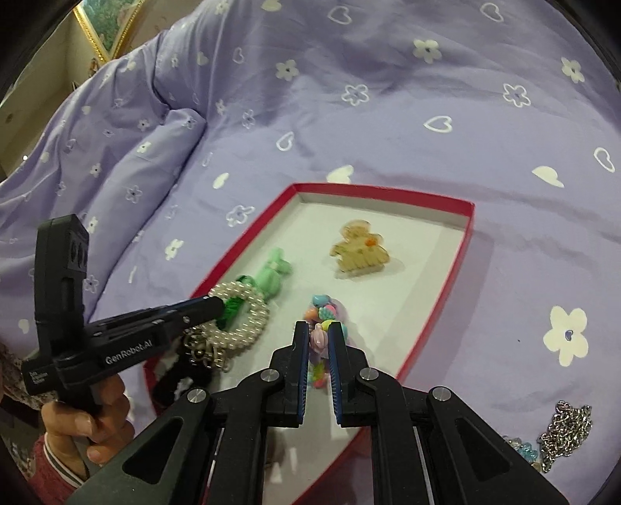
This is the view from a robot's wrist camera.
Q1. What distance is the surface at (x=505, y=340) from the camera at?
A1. 10.9 cm

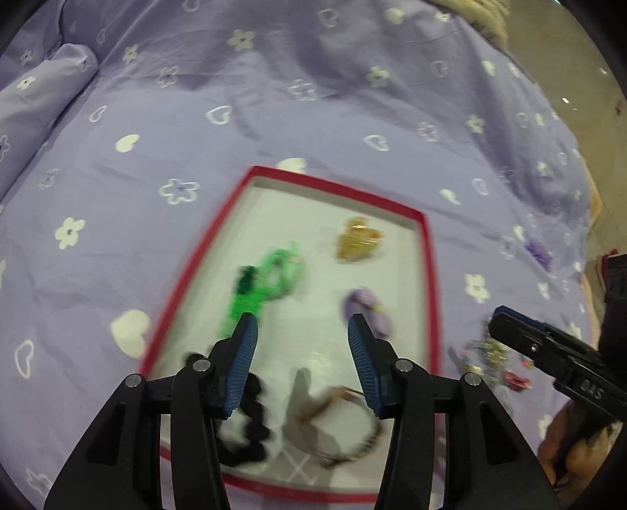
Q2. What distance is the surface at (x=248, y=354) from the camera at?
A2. 9.7 cm

